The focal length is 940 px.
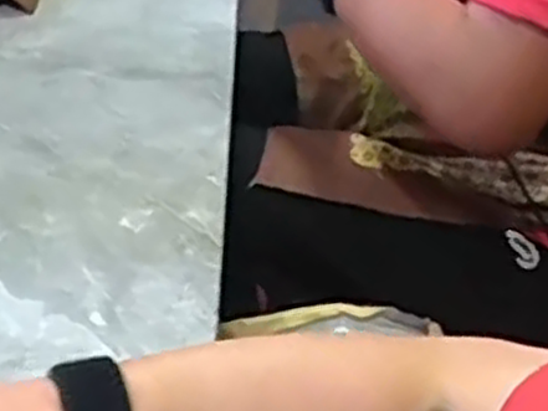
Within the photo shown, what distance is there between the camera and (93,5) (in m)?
0.741

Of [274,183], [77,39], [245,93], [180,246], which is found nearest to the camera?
[180,246]

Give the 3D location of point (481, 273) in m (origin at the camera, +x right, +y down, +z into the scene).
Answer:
(0.185, 0.061, 0.850)

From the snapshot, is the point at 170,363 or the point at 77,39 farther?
the point at 77,39

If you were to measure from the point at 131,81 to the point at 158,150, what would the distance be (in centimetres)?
7.6

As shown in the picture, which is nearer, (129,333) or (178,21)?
(129,333)

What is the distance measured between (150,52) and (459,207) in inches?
12.00

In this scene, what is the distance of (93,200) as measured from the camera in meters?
0.564

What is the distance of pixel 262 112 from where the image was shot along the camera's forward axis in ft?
3.192

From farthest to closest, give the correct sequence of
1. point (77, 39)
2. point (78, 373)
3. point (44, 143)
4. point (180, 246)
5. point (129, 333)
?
point (77, 39) → point (44, 143) → point (180, 246) → point (129, 333) → point (78, 373)

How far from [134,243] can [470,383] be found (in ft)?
0.890

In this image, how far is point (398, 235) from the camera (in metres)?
0.845

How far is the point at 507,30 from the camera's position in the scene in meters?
0.605

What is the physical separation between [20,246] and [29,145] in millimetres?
91

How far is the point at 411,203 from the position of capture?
0.836 meters

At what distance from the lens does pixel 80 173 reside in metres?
0.582

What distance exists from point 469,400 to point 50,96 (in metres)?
0.421

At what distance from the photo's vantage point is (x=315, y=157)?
858 millimetres

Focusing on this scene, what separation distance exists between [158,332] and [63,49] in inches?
11.34

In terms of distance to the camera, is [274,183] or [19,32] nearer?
[19,32]

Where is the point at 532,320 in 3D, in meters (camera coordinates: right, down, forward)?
(0.232, 0.104, 0.863)

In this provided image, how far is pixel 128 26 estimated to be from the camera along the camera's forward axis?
0.727 metres

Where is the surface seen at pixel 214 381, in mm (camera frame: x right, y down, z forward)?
(-18, 54, 289)
